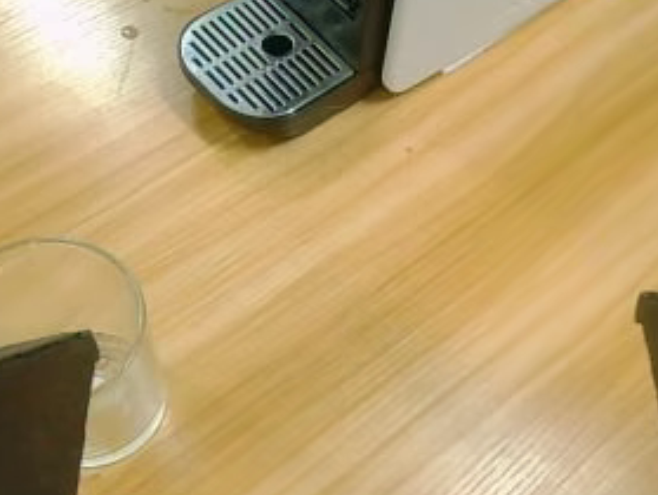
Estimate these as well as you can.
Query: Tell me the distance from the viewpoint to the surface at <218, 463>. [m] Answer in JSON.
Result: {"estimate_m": 0.319}
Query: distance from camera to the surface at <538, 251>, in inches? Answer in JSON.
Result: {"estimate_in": 15.7}
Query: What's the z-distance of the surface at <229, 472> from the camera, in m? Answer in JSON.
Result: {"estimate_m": 0.317}
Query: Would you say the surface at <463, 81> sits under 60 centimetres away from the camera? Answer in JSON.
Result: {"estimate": true}
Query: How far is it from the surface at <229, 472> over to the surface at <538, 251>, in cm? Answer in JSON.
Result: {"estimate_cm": 21.2}
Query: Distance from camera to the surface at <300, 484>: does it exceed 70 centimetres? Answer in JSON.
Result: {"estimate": false}
